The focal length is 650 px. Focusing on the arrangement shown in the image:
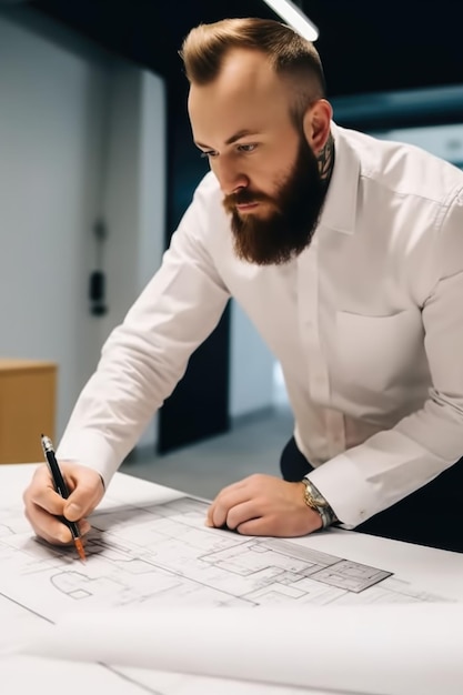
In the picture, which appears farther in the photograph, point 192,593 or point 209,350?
point 209,350

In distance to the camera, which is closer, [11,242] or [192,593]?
[192,593]

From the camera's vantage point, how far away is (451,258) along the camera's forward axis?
99cm

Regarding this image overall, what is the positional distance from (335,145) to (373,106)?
389 centimetres

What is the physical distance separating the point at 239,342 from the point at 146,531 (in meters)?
4.38

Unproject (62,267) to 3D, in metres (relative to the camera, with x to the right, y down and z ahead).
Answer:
(-0.97, -0.46, 3.70)

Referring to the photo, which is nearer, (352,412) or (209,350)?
(352,412)

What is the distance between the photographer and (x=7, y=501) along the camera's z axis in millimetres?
1071

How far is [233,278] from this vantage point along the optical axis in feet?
3.98

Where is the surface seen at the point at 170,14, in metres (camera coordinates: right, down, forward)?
(-0.31, -1.68, 3.26)

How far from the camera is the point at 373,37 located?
344cm

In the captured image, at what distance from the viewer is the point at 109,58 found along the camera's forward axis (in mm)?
3932

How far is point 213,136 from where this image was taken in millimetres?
917

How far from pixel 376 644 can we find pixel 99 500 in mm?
541

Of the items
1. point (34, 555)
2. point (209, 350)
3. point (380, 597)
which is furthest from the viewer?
point (209, 350)

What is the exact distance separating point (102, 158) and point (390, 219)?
3208mm

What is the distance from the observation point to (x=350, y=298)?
112cm

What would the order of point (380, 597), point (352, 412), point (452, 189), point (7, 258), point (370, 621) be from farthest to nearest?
point (7, 258), point (352, 412), point (452, 189), point (380, 597), point (370, 621)

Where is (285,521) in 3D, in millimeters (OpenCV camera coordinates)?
(77, 246, 912)

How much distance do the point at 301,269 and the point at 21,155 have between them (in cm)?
275

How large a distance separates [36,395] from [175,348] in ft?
4.31

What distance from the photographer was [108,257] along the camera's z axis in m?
3.98

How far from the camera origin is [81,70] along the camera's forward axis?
12.3ft
